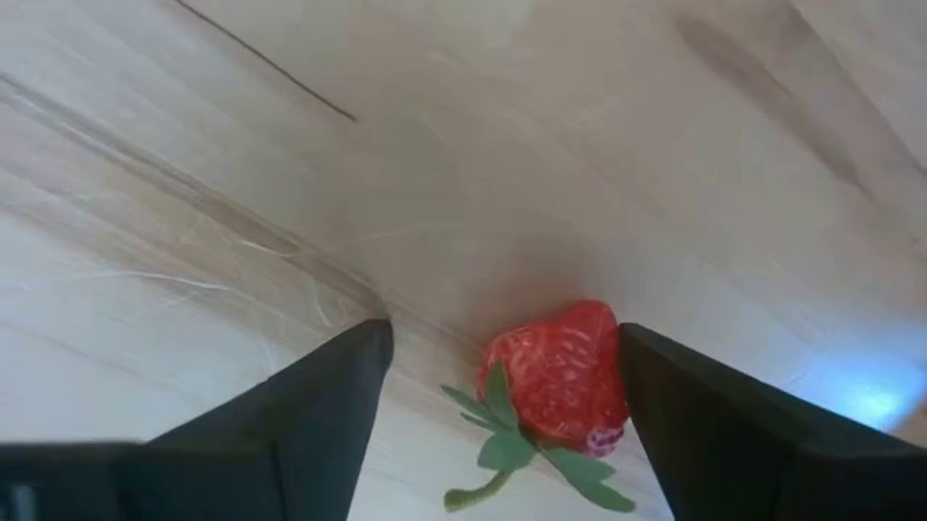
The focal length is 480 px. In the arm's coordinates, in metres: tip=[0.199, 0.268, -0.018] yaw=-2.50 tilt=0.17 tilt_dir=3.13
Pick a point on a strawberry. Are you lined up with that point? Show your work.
Strawberry: at (558, 379)
Going straight down, the gripper lands at: (508, 341)
Error right in the image ≈ 0.007 m
Error up in the image ≈ 0.001 m
Image right, in the arm's axes = (cos(yaw), sin(yaw)) = (cos(-2.50), sin(-2.50)) = (-0.801, -0.598)
Image up, in the arm's axes = (-sin(yaw), cos(yaw)) = (0.598, -0.801)
Move = error right × image right + error up × image up = 0.007 × (-0.801, -0.598) + 0.001 × (0.598, -0.801) = (-0.005, -0.005) m
Goal = tip + move = (0.199, 0.268) + (-0.005, -0.005) = (0.194, 0.263) m
Length of the move = √((-0.005)² + (-0.005)²) = 0.007 m
Lined up (within 0.02 m)? 0.007 < 0.02, so yes
